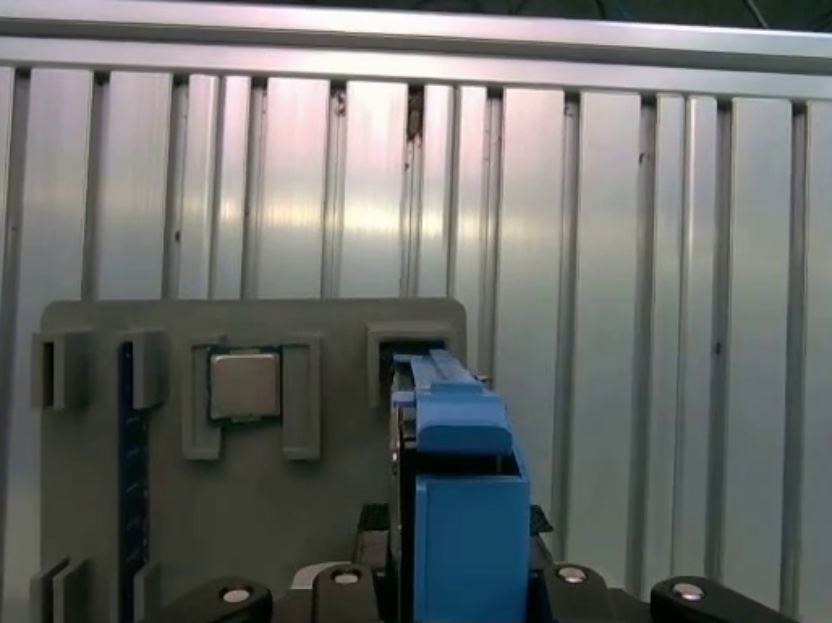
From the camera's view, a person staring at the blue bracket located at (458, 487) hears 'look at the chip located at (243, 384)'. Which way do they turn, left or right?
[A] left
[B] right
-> [A]
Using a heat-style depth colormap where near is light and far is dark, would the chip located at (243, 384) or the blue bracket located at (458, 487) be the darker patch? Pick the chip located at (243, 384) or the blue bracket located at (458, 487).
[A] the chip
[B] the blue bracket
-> [A]
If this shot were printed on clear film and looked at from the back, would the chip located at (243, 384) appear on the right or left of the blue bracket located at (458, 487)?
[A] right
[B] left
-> [A]
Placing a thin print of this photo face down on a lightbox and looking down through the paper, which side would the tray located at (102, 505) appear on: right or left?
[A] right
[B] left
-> [A]
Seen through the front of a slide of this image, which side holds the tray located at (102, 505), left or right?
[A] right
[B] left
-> [B]
